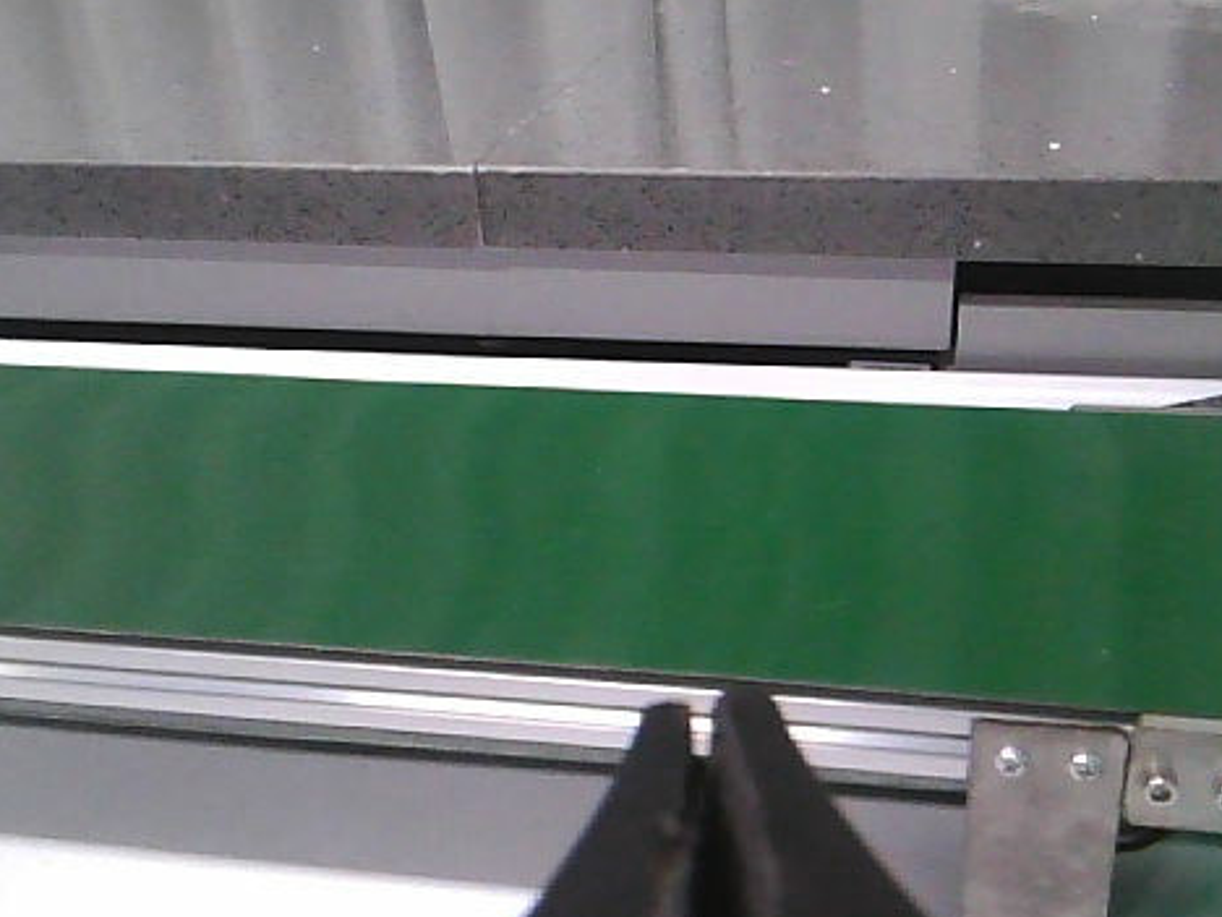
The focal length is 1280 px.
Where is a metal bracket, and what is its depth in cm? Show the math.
Location: (1045, 795)
Opposite edges: (967, 831), (1115, 842)
Size in pixels = √((1115 - 967)² + (842 - 831)²) = 148 px
True size ≈ 3.3 cm
Distance = focal length · true size / size in pixels = 1280 · 3.3 / 148 = 28.5 cm
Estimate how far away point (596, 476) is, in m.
0.39
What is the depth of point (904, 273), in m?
0.60
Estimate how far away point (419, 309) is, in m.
0.64
